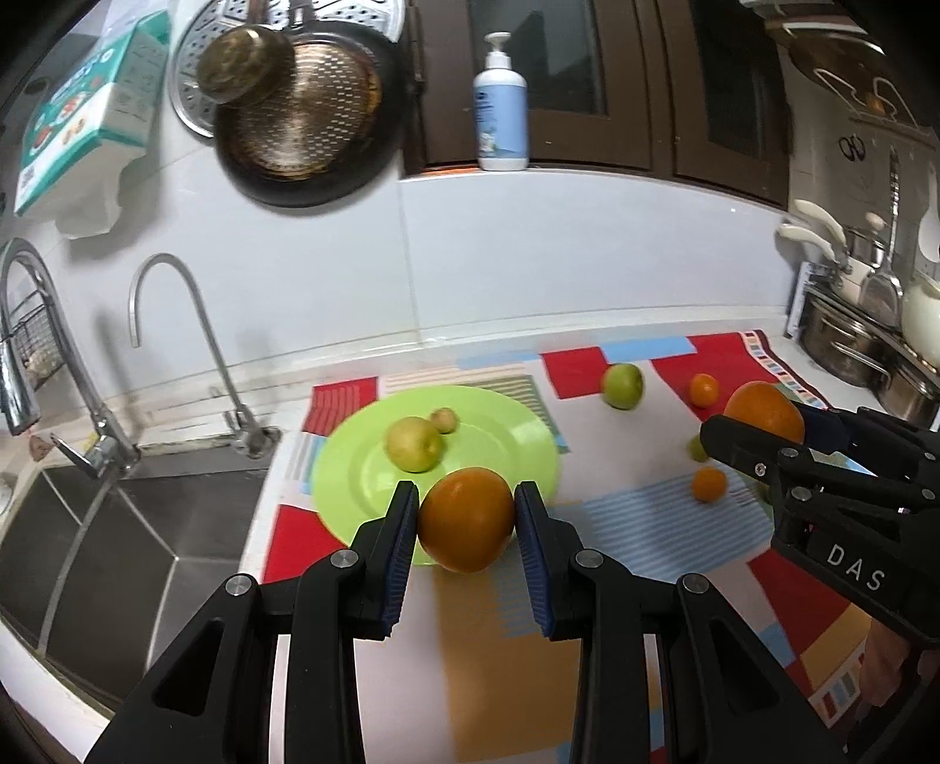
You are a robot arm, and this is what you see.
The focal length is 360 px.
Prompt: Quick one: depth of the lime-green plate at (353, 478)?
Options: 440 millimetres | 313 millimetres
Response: 313 millimetres

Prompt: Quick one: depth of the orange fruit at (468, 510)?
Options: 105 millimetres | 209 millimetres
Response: 105 millimetres

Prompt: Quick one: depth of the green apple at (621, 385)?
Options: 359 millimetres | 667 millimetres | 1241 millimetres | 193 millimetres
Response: 359 millimetres

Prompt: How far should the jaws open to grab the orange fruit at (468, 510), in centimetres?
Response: 3.0 centimetres.

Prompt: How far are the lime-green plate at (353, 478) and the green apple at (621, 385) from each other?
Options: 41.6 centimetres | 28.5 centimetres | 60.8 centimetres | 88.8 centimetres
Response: 28.5 centimetres

